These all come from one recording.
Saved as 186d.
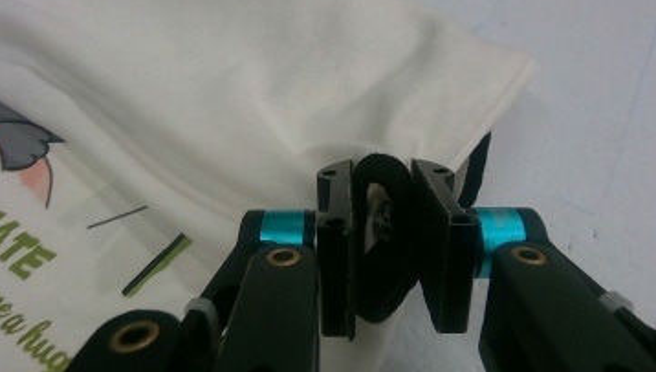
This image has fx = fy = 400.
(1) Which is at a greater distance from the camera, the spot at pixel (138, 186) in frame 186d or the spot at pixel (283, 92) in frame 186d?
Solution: The spot at pixel (283, 92) in frame 186d
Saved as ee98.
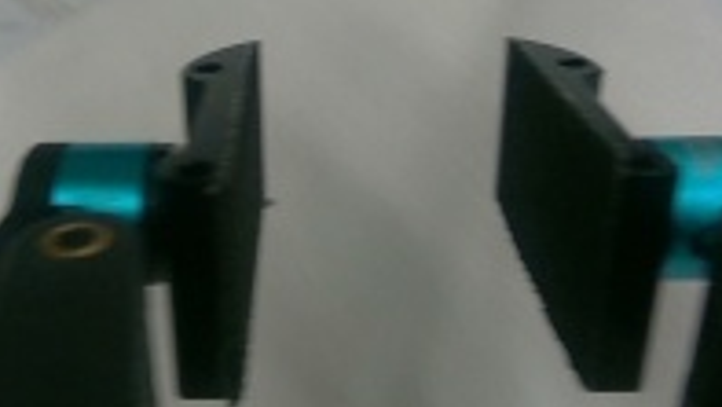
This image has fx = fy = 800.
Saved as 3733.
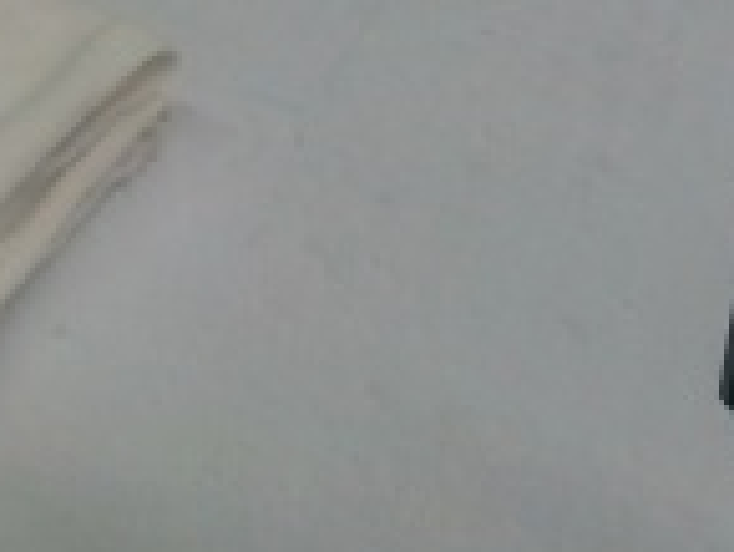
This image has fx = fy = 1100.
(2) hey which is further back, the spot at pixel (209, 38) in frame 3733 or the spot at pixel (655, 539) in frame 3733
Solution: The spot at pixel (209, 38) in frame 3733
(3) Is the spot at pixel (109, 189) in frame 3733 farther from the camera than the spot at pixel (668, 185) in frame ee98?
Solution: Yes
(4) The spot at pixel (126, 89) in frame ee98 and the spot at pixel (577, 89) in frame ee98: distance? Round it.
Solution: ~12 cm
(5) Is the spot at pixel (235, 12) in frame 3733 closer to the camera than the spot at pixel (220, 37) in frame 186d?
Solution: No
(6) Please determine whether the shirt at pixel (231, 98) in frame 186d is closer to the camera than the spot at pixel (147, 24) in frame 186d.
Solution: Yes
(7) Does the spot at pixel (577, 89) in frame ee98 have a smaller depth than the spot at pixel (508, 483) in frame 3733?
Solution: Yes
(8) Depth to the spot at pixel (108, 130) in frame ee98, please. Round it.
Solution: ~17 cm
